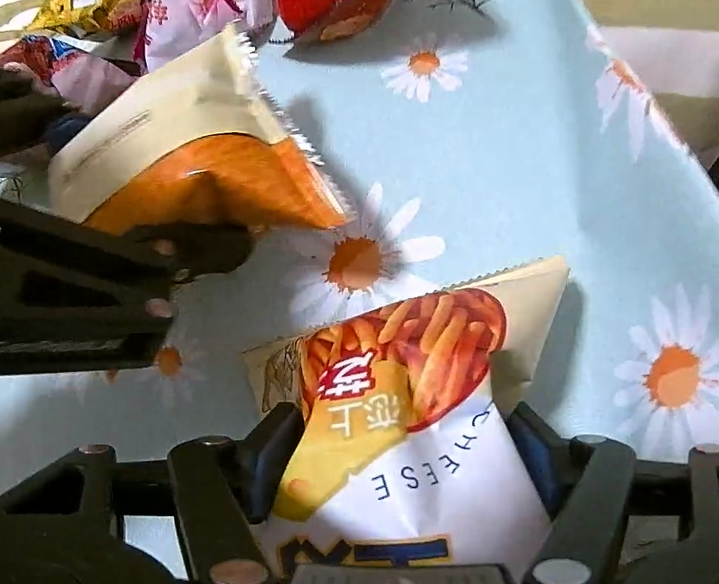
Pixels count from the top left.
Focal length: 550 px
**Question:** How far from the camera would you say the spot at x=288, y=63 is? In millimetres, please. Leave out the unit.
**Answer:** 242

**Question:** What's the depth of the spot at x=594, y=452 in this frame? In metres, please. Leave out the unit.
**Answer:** 0.089

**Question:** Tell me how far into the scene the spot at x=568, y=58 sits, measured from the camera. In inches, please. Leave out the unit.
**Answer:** 7.4

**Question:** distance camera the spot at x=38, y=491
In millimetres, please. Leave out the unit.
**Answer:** 75

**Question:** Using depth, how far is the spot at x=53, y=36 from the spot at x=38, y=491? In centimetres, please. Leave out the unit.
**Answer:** 25.8

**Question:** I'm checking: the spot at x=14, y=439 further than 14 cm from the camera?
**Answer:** yes

